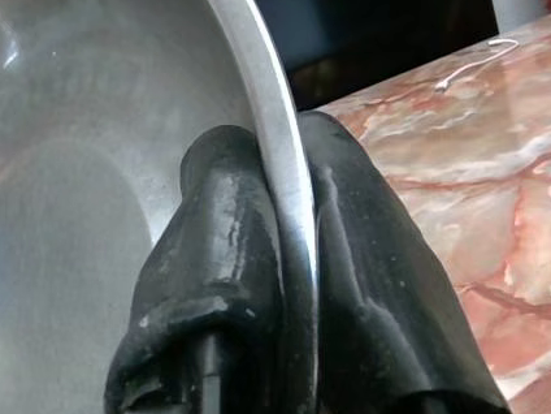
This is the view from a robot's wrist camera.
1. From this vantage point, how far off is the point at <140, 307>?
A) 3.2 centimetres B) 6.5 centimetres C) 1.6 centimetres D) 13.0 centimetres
B
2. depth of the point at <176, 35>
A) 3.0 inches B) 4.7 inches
B
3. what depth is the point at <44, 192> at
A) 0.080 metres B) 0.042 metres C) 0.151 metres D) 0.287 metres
C
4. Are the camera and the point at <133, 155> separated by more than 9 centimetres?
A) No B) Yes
B
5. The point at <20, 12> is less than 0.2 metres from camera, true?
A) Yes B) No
A
